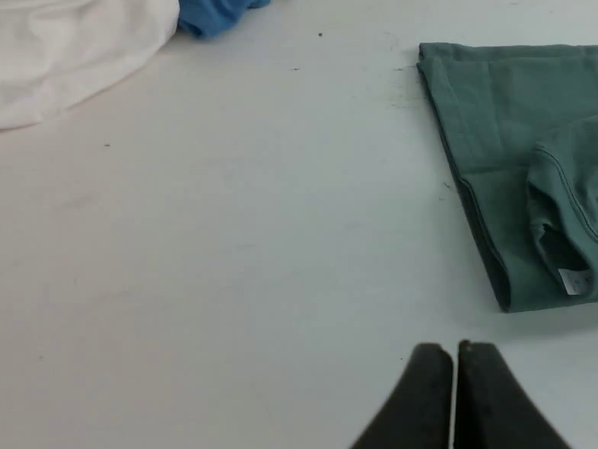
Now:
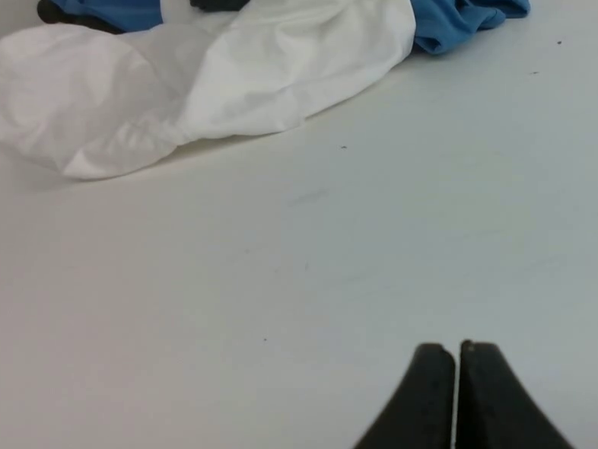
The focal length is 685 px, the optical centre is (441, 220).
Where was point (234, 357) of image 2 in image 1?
[12, 375]
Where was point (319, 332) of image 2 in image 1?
[90, 349]
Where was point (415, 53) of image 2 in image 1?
[180, 34]
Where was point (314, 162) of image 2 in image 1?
[77, 162]
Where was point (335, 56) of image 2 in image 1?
[94, 40]
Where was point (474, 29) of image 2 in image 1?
[239, 15]
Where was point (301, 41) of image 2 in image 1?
[57, 25]
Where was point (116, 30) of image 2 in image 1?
out of view
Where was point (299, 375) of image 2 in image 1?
[74, 391]
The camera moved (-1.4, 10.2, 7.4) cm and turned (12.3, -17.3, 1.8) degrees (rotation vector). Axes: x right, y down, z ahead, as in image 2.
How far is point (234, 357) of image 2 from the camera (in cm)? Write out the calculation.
Same point in image 1: (12, 375)
Lens distortion: small
Corrected for the turn = (12, 375) rotated by (-12.3, 17.3, -1.8) degrees = (248, 519)
Disparity in y = 519 - 357 = 162 px
Pixels from centre = 519 - 220 = 299 px
Depth = (focal length · move down - pixels from centre · move ahead) / disparity = (685 · 10.2 - 299 · 7.4) / 162 = (6987 - 2212.6) / 162 = 4774.4 / 162 = 29.5 cm
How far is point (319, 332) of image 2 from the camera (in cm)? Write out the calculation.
Same point in image 1: (90, 349)
Lens distortion: small
Corrected for the turn = (90, 349) rotated by (-12.3, 17.3, -1.8) degrees = (315, 497)
Disparity in y = 497 - 332 = 165 px
Pixels from centre = 497 - 220 = 277 px
Depth = (focal length · move down - pixels from centre · move ahead) / disparity = (685 · 10.2 - 277 · 7.4) / 165 = (6987 - 2049.8) / 165 = 4937.2 / 165 = 29.9 cm
